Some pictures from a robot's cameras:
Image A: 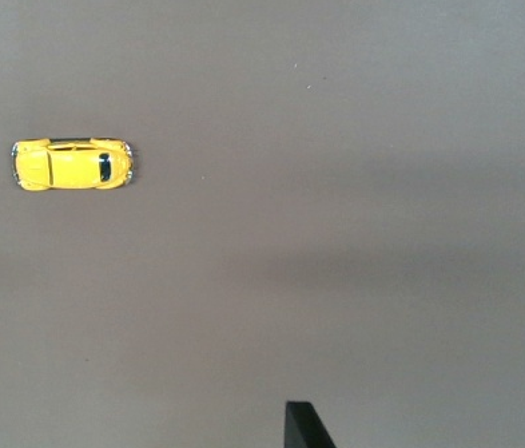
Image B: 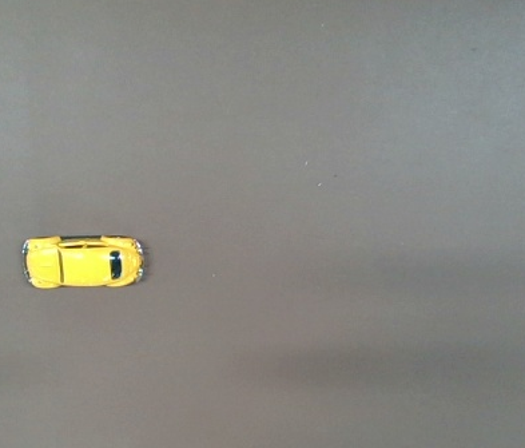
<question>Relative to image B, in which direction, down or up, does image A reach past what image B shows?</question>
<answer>down</answer>
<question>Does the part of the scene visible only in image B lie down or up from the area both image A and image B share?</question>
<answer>up</answer>
